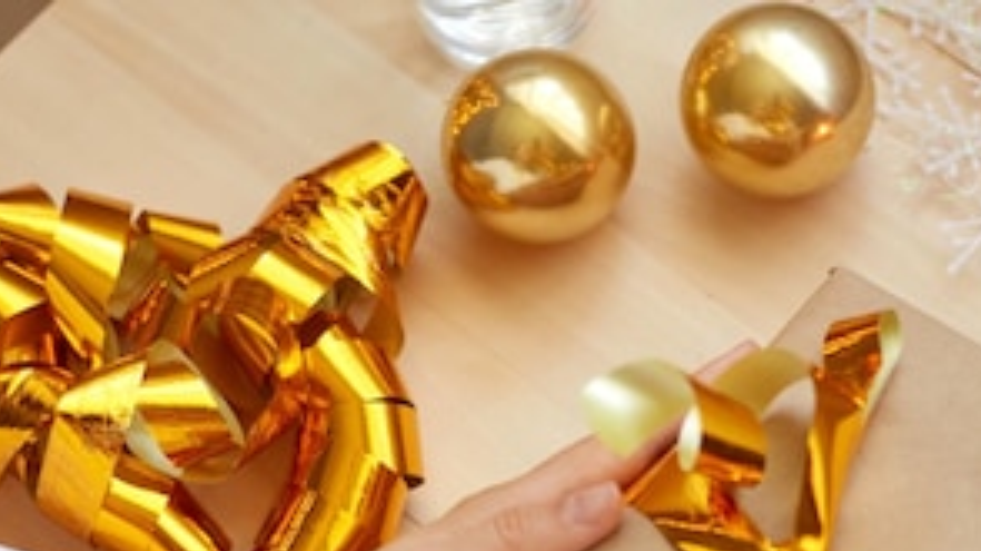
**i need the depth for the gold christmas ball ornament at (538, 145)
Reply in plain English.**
The gold christmas ball ornament at (538, 145) appears at a camera distance of 1.006 m.

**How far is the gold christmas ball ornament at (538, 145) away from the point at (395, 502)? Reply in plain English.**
distance from the gold christmas ball ornament at (538, 145) to the point at (395, 502) is roughly 0.113 m

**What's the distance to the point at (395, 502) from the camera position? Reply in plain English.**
The camera sees the point at (395, 502) at a depth of 1.014 m.

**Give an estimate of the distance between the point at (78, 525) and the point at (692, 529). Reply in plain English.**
The point at (78, 525) and the point at (692, 529) sit about 0.204 m from each other.

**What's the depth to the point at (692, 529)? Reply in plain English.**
The camera is separated from the point at (692, 529) by 0.935 m.

